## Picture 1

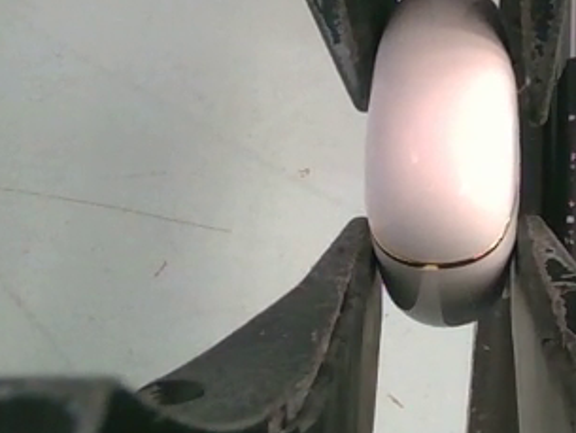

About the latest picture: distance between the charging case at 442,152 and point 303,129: 219 mm
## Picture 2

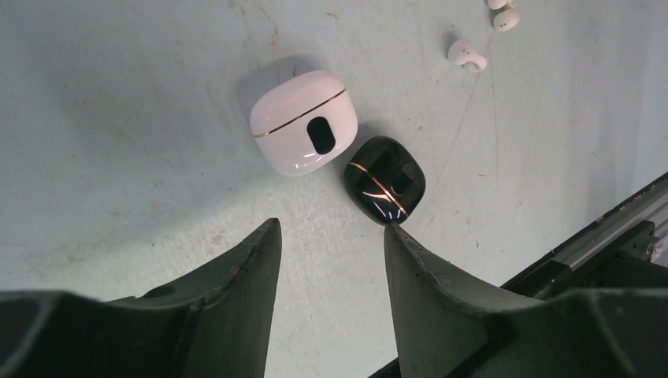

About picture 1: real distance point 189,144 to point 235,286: 60 mm
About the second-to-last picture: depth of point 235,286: 304 mm
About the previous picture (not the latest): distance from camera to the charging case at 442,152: 112 mm
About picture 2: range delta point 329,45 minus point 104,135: 40 mm
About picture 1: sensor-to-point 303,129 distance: 329 mm
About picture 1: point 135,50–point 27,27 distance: 43 mm
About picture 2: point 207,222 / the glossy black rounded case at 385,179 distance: 98 mm
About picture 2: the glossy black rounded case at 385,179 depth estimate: 192 mm
